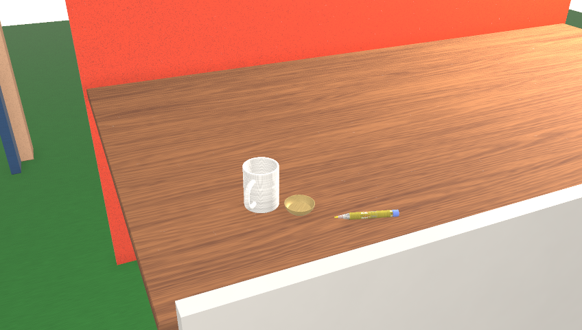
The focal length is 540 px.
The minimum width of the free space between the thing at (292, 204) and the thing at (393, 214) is 44 millimeters.
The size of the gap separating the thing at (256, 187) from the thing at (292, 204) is 15 millimeters.
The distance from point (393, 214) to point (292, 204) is 200 millimeters.
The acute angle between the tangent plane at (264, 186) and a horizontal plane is 90 deg.
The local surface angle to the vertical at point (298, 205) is 89 deg.
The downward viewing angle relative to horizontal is 29 deg.
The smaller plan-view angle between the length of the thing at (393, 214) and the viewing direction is 83 deg.
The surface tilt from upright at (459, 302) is 0 deg.
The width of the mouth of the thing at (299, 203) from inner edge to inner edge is 58 millimeters.
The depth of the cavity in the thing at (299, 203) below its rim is 13 millimeters.
